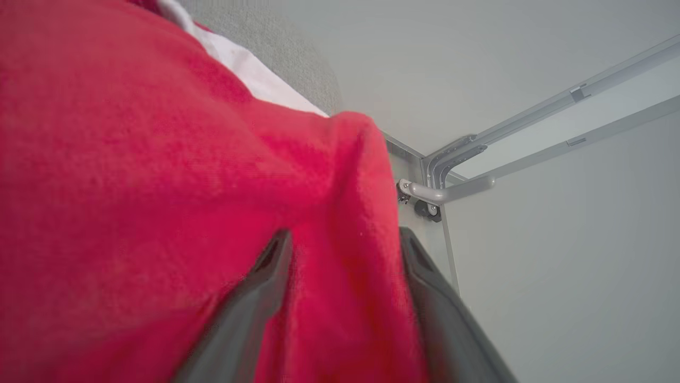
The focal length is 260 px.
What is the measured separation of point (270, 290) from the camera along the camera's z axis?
77mm

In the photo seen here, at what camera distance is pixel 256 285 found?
73mm

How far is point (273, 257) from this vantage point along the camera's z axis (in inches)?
3.38

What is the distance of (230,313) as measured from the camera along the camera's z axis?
2.53 inches
